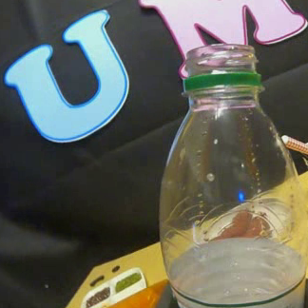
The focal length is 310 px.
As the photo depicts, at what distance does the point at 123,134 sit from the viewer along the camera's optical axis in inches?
26.77

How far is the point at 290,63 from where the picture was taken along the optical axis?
620mm

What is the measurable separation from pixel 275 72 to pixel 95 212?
0.549m

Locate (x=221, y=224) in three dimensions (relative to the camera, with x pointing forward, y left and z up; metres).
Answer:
(0.100, -0.022, -0.027)

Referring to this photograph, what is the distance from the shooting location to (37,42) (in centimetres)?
69.0

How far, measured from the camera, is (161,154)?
0.676 m

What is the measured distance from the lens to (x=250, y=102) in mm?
106

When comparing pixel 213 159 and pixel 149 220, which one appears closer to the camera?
pixel 213 159

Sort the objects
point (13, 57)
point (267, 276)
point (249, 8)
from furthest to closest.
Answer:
point (13, 57) → point (249, 8) → point (267, 276)

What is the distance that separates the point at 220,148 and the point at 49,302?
891mm

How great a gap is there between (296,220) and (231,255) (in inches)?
1.11

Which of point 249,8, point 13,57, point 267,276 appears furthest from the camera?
point 13,57

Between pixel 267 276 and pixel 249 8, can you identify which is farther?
pixel 249 8

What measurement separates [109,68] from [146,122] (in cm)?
16.3

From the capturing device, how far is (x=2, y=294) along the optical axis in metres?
0.784

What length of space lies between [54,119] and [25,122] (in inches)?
3.38

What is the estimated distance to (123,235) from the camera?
731 millimetres

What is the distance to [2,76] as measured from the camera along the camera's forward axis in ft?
2.334

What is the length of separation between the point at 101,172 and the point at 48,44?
14.65 inches

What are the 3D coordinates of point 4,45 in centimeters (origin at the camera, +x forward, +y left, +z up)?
(70.7, 41.6, 31.2)

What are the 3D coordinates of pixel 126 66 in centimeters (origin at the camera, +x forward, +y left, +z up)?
(66.6, 7.0, 21.9)

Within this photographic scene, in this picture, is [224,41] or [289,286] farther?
[224,41]

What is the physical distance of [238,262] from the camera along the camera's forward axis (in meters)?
0.098
